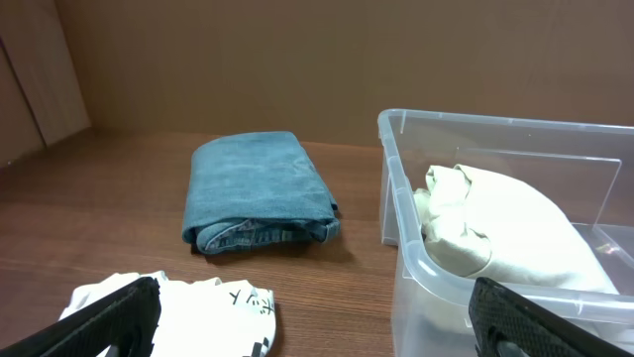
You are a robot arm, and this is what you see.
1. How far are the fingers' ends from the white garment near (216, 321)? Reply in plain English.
The gap is 182 mm.
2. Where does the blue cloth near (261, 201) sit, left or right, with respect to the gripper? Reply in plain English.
For the blue cloth, it's left.
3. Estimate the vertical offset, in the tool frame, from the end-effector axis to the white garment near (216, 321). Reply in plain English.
You'd move 132 mm down.
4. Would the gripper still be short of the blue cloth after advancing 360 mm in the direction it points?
No.
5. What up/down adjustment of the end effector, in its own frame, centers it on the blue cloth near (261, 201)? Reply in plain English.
Move 105 mm down.
